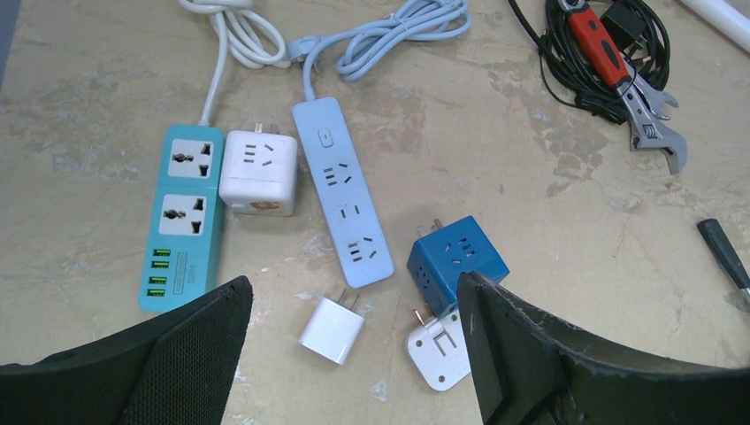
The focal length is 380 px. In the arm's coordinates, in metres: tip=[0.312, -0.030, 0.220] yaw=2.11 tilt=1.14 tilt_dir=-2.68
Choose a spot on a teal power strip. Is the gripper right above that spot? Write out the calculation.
Teal power strip: pixel (180, 258)
Spot straight below the gripper: (336, 305)
Error right in the image ≈ -0.126 m
Error up in the image ≈ 0.035 m
Image right, in the arm's axes = (cos(yaw), sin(yaw)) = (cos(2.11), sin(2.11)) = (-0.513, 0.858)
Image up, in the arm's axes = (-sin(yaw), cos(yaw)) = (-0.858, -0.513)
Move = error right × image right + error up × image up = -0.126 × (-0.513, 0.858) + 0.035 × (-0.858, -0.513) = (0.035, -0.126) m
Target = tip + move = (0.312, -0.030) + (0.035, -0.126) = (0.347, -0.156) m
Distance to move = √(0.035² + (-0.126)²) = 0.131 m
Lined up (within 0.02 m)? 0.131 ≥ 0.02, so no
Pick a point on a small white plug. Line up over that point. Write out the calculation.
Small white plug: pixel (258, 166)
Spot straight below the gripper: (336, 305)
Error right in the image ≈ -0.068 m
Error up in the image ≈ 0.107 m
Image right, in the arm's axes = (cos(yaw), sin(yaw)) = (cos(2.11), sin(2.11)) = (-0.513, 0.858)
Image up, in the arm's axes = (-sin(yaw), cos(yaw)) = (-0.858, -0.513)
Move = error right × image right + error up × image up = -0.068 × (-0.513, 0.858) + 0.107 × (-0.858, -0.513) = (-0.057, -0.113) m
Target = tip + move = (0.312, -0.030) + (-0.057, -0.113) = (0.255, -0.143) m
Distance to move = √((-0.057)² + (-0.113)²) = 0.127 m
Lined up to begin with (within 0.02 m)? 0.127 ≥ 0.02, so no
